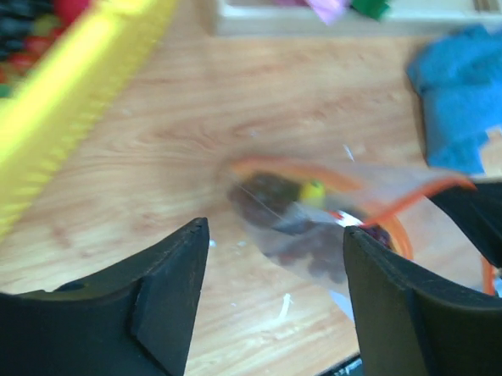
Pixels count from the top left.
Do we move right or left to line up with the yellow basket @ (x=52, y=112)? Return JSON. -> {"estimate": "left"}
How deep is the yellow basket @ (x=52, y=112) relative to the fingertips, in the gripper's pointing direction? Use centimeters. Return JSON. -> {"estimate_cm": 6.4}
